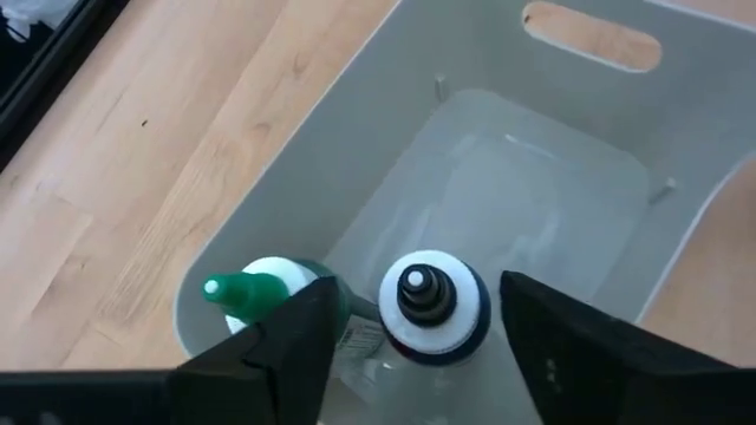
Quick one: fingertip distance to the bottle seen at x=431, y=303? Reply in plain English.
Something like 0.8 cm.

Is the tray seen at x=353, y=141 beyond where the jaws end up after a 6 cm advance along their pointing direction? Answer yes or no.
yes

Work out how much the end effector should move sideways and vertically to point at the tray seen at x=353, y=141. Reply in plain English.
Move 2.3 cm to the left and 2.7 cm up.

